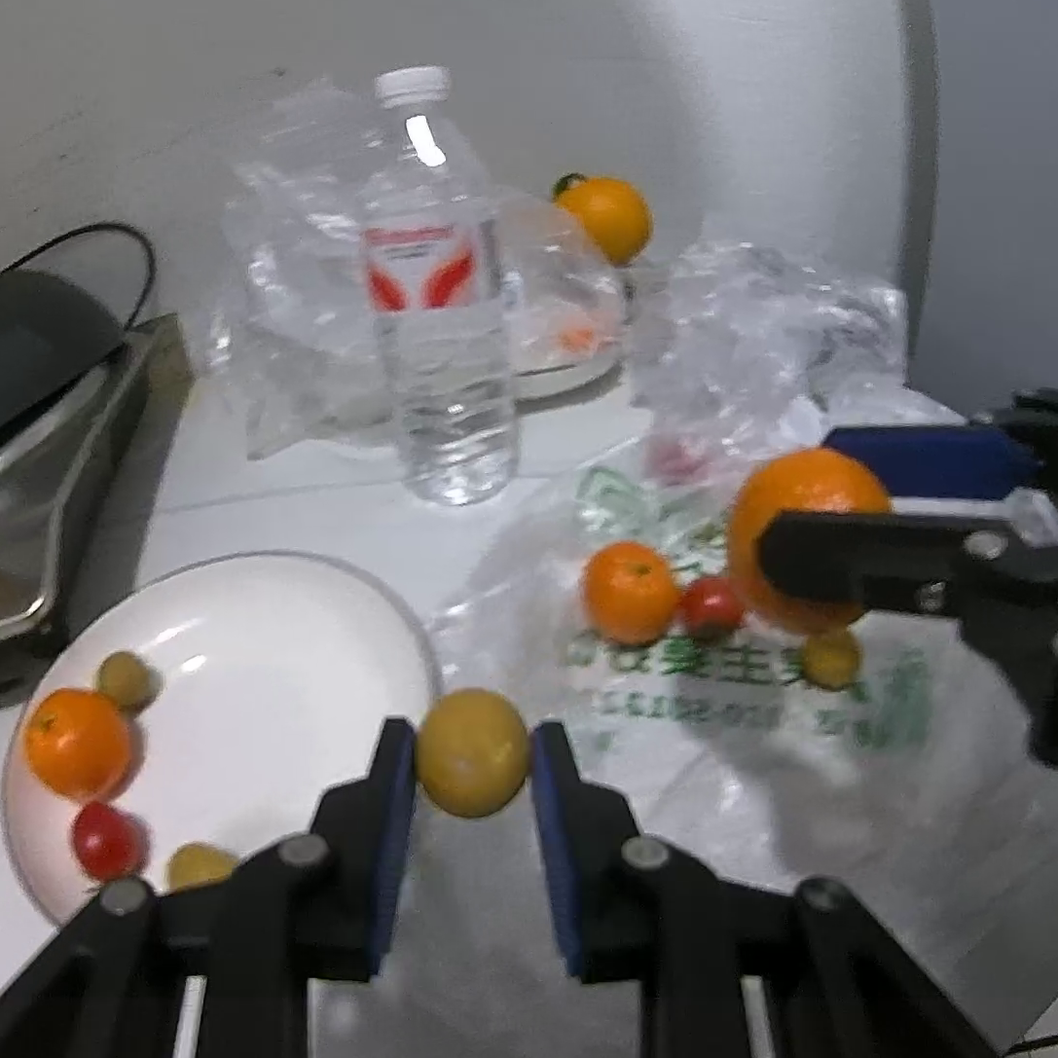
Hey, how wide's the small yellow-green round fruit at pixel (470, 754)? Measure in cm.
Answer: I'd estimate 2.2 cm.
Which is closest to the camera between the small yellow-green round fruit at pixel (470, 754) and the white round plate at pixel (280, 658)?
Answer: The small yellow-green round fruit is nearer the lens.
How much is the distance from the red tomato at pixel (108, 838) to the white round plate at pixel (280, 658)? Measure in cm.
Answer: Best guess: 10.4 cm.
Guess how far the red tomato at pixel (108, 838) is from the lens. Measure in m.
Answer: Somewhere near 0.158 m.
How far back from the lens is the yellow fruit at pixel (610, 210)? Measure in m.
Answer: It's about 0.444 m away.
